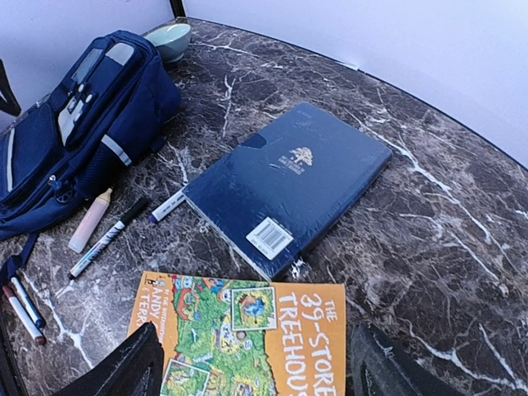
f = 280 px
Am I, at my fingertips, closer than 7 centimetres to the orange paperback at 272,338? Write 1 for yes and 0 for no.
0
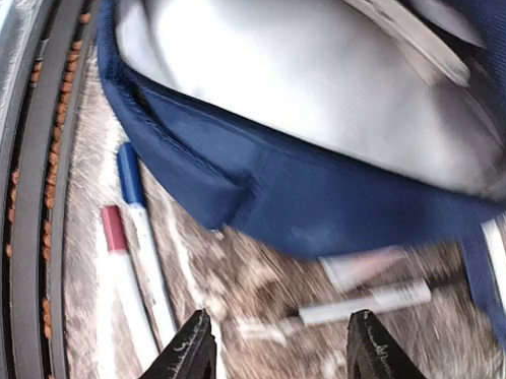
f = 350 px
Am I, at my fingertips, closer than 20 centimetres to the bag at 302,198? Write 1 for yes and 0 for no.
1
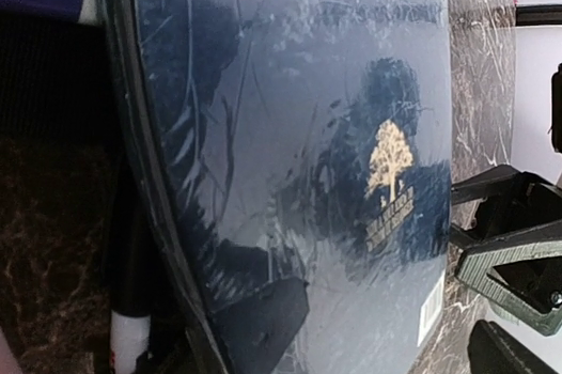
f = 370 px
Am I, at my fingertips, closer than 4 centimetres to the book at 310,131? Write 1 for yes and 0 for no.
0
